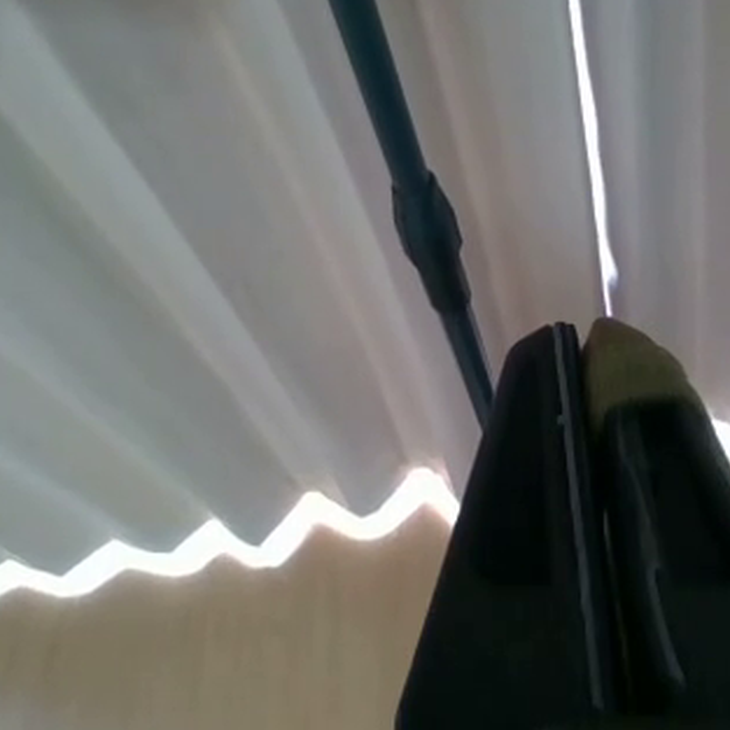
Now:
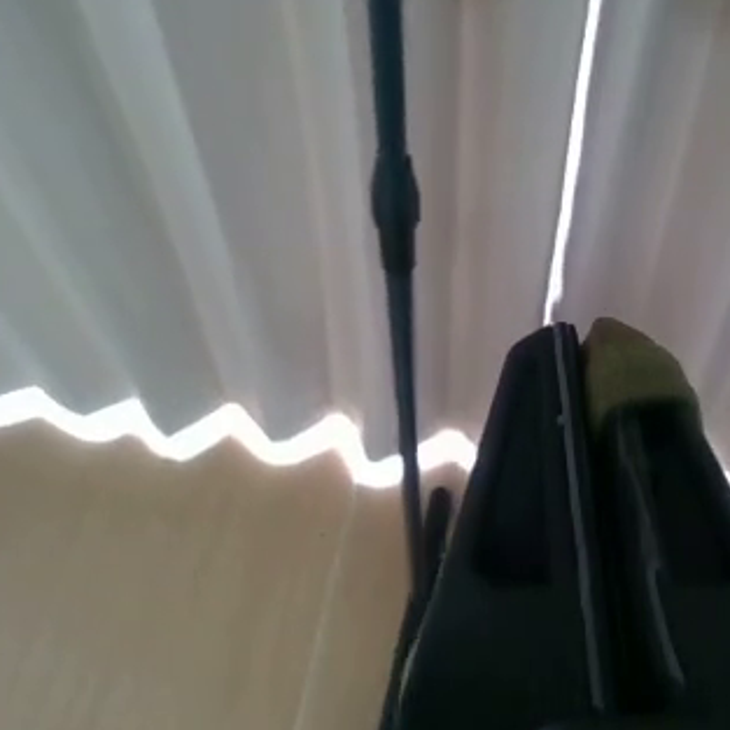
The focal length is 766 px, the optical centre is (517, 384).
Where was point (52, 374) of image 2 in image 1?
[123, 521]
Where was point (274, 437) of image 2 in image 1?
[361, 512]
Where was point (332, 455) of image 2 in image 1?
[425, 511]
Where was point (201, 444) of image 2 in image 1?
[293, 542]
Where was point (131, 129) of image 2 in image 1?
[117, 251]
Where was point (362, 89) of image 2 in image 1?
[342, 125]
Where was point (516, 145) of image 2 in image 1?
[524, 130]
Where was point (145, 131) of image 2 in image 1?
[132, 248]
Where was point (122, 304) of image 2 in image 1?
[168, 431]
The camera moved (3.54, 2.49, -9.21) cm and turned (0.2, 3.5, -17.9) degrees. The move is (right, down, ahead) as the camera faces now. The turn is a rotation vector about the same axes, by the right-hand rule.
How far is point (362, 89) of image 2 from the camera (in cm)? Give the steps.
Match in image 1: (342, 125)
Lens distortion: small
With the camera's turn undone = (342, 125) rotated by (-0.2, -3.5, 17.9) degrees = (382, 76)
Disparity in x = 382 - 362 = 20 px
Pixels from centre = 382 - 517 = -135 px
Depth = (focal length * move right - pixels from centre * move ahead) / disparity = (766 * 3.54 - (-135) * (-9.21)) / 20 = (2711.64 - 1243.35) / 20 = 1468.29 / 20 = 73.4 cm
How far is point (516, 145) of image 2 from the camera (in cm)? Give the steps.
Match in image 1: (524, 130)
Lens distortion: small
With the camera's turn undone = (524, 130) rotated by (-0.2, -3.5, 17.9) degrees = (555, 141)
Disparity in x = 555 - 516 = 39 px
Pixels from centre = 555 - 517 = 38 px
Depth = (focal length * move right - pixels from centre * move ahead) / disparity = (766 * 3.54 - 38 * (-9.21)) / 39 = (2711.64 - (-349.98)) / 39 = 3061.62 / 39 = 78.5 cm
